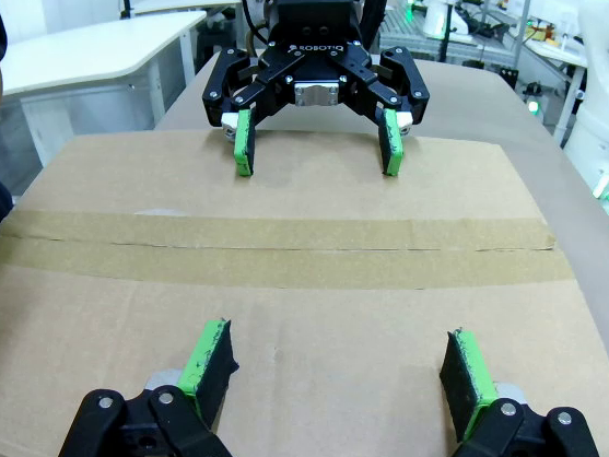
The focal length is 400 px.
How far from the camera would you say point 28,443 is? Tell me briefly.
The depth of point 28,443 is 4.4 inches.

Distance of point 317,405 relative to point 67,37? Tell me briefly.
Going straight from point 67,37 to point 317,405 covers 56.8 inches.

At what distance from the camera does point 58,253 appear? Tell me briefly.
Point 58,253 sits 7.3 inches from the camera.

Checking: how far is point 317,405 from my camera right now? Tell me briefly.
Point 317,405 appears at a camera distance of 5.2 inches.

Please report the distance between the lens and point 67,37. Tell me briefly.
The estimated depth of point 67,37 from the camera is 42.4 inches.

